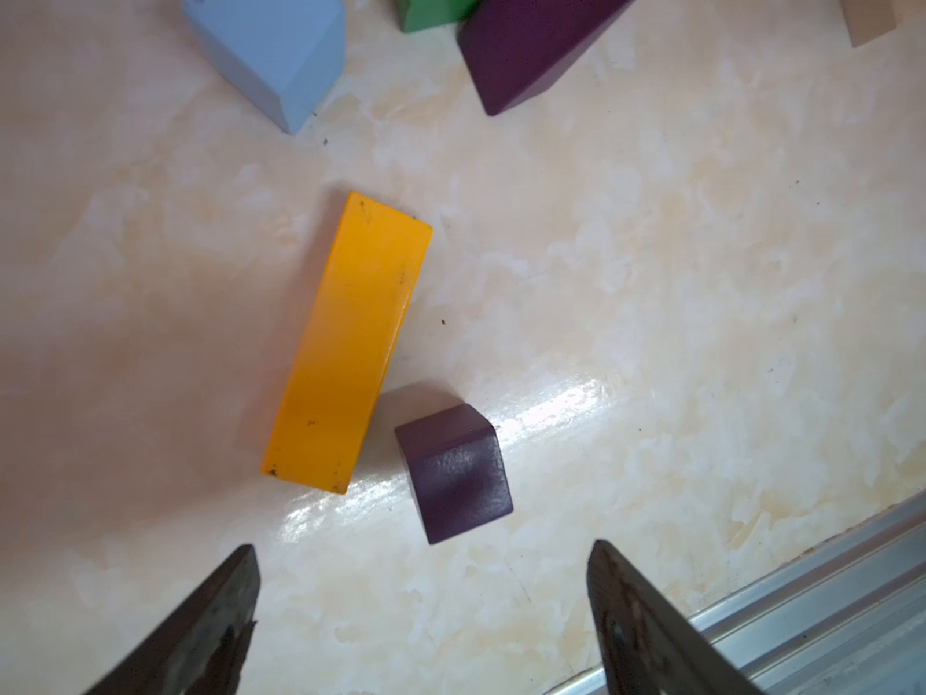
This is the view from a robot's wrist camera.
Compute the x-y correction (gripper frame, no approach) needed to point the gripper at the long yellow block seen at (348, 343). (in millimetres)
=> You'd move 23mm left and 29mm up.
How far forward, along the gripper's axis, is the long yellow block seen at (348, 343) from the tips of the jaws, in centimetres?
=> The long yellow block seen at (348, 343): 5.1cm.
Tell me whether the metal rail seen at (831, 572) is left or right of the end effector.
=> Right, that's it.
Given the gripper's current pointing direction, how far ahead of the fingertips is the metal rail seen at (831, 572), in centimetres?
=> 6.5cm along the approach axis.
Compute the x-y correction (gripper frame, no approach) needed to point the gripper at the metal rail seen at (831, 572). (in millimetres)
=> Shift 213mm right and 103mm down.
